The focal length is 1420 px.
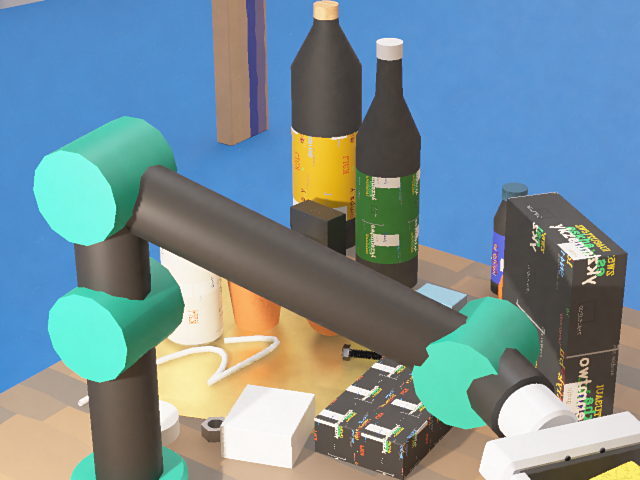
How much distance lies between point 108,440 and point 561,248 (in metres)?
0.453

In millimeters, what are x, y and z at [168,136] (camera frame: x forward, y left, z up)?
(3862, 412, 282)

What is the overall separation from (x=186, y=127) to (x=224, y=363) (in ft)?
8.010

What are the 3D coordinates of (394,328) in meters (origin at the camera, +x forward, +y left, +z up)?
(1.178, -0.062, -0.074)

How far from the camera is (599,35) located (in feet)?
15.342

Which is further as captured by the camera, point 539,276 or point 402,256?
point 402,256

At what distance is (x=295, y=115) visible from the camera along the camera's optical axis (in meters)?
1.752

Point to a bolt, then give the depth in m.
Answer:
[358, 353], 1.549 m

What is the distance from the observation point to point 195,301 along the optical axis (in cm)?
155.7

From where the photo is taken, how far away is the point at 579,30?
15.514 feet

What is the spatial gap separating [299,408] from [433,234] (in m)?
1.910

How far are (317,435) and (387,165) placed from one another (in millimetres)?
377

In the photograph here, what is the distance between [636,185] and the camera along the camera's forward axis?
3530 millimetres

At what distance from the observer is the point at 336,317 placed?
1.179 meters

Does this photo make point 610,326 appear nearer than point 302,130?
Yes

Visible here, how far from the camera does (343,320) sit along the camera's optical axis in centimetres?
117.9

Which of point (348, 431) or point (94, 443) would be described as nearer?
point (94, 443)

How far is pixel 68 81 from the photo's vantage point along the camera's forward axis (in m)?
4.289
